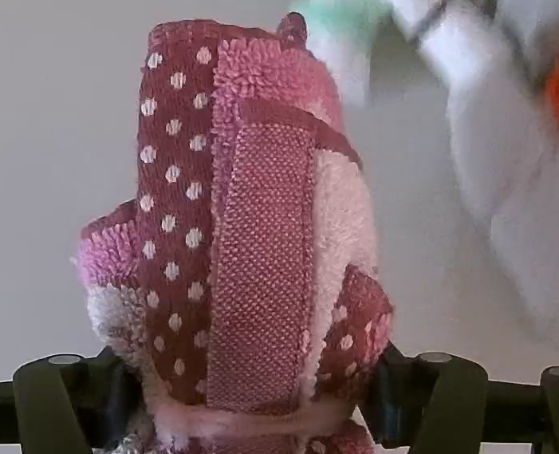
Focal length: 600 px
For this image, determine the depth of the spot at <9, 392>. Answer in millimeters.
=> around 94 millimeters
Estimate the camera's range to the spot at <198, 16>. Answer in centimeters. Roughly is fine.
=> around 27 centimeters
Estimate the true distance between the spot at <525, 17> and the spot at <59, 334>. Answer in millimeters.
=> around 234 millimeters
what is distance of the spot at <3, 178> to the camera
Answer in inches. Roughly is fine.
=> around 9 inches
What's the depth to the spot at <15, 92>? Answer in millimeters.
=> around 258 millimeters
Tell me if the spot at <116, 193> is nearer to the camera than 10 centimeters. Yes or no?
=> no
